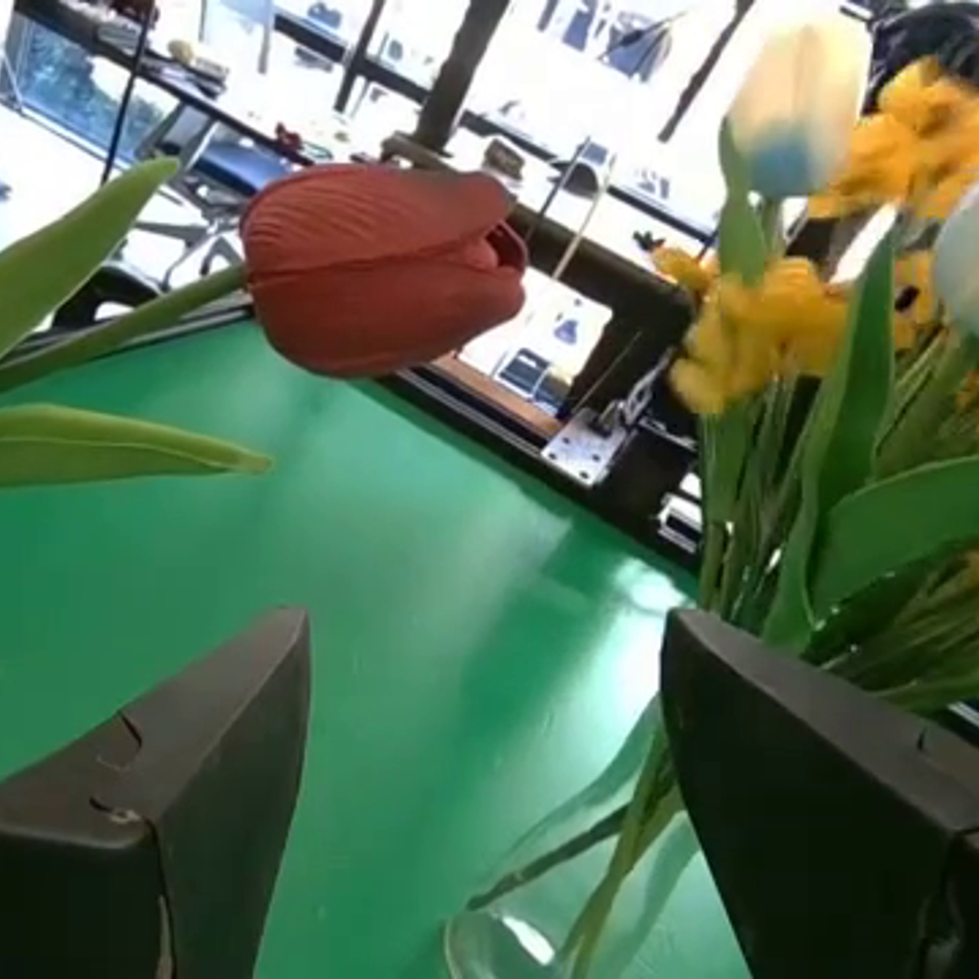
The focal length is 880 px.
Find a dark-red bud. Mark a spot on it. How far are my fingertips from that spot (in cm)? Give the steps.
Where the fingertips would meet: at (462, 653), depth ≈ 11.0 cm
Dark-red bud: at (373, 259), depth ≈ 12.8 cm
Forward = object depth − fingertip depth = 12.8 − 11.0 = 1.8 cm
Right of the fingertips ≈ -1.1 cm
Down from the fingertips ≈ -5.4 cm
Distance = √(forward² + right² + down²) = √(1.8² + (-1.1)² + (-5.4)²) = 5.8 cm
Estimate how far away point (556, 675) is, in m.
0.53
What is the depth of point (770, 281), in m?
0.21
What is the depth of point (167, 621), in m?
0.42
